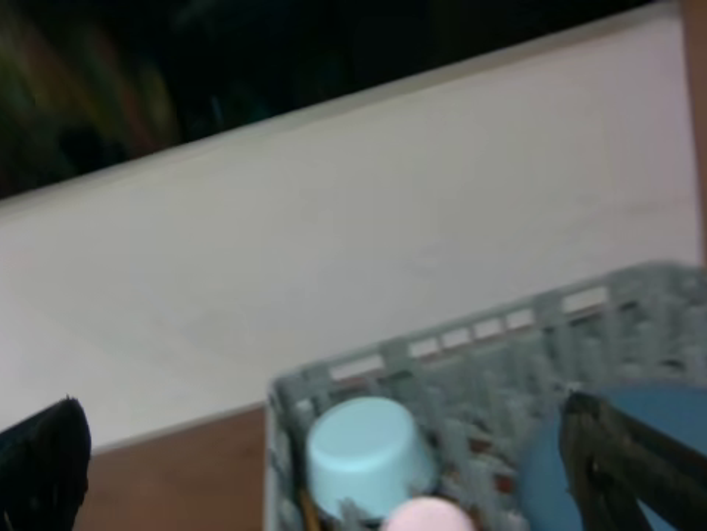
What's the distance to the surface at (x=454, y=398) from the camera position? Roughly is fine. roughly 549 mm
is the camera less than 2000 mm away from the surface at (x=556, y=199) yes
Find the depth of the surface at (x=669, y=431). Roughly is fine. roughly 329 mm
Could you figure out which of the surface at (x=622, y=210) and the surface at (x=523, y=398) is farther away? the surface at (x=622, y=210)
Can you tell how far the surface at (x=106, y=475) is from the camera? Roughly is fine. roughly 618 mm
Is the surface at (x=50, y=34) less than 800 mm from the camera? yes
